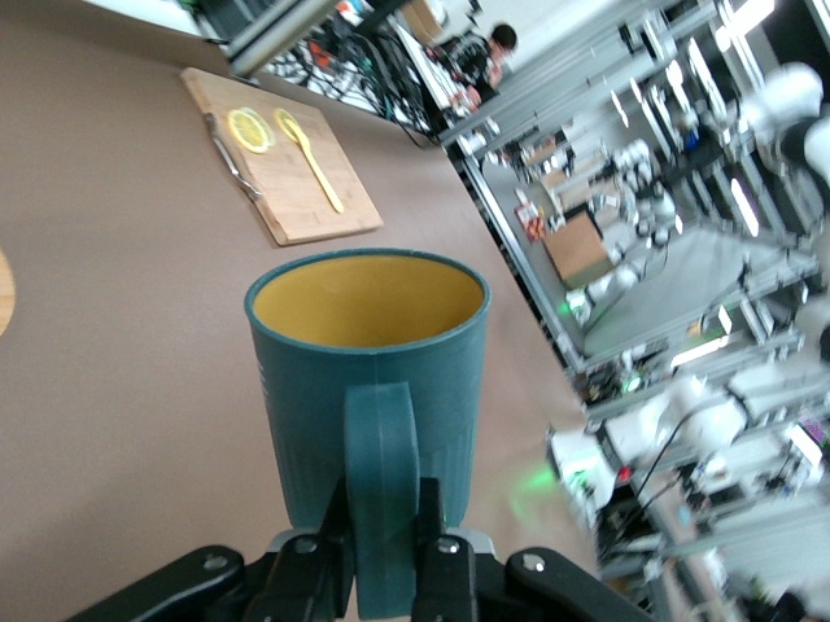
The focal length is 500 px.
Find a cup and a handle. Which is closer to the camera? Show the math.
Cup: at (370, 333), depth ≈ 19.8 cm
Handle: at (379, 421), depth ≈ 12.0 cm
Depths: 12.0 < 19.8
Closer: handle
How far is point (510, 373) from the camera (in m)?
1.254
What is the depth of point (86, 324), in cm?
35.7
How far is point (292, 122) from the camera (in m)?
0.763
